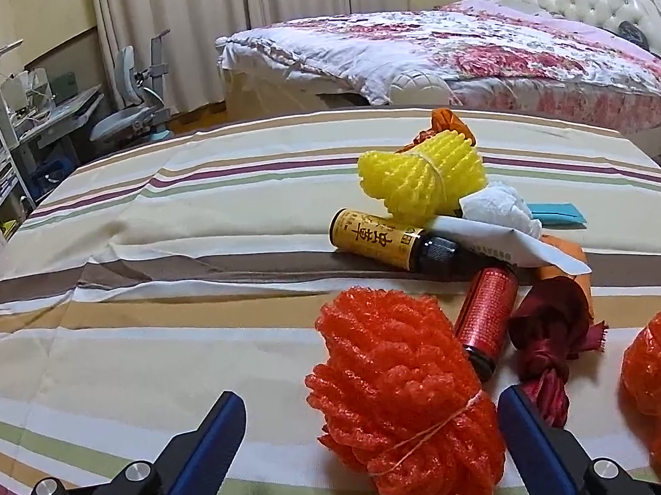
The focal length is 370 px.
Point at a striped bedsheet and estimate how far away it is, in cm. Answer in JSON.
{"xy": [175, 274], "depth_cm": 20.5}
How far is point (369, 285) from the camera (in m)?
0.19
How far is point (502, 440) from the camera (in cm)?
10.3
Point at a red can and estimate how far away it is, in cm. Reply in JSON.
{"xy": [492, 296], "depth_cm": 15.5}
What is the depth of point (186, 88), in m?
2.09
